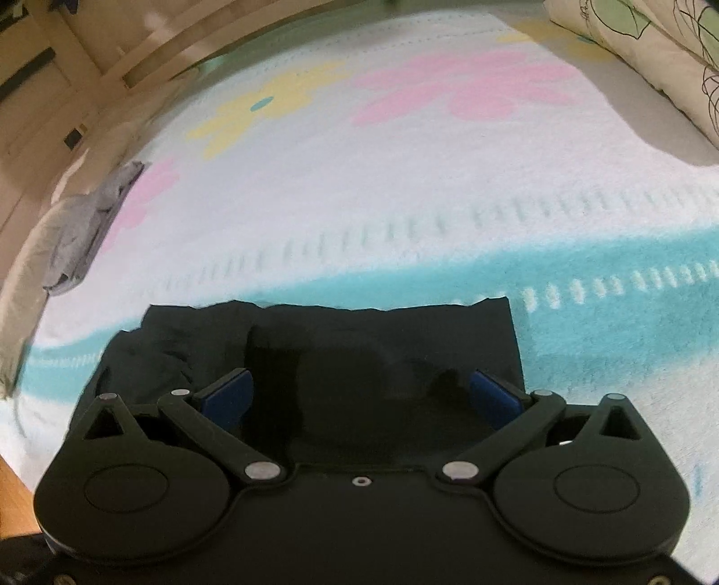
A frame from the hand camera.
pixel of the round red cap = no round red cap visible
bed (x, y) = (404,189)
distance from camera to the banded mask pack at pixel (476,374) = not found
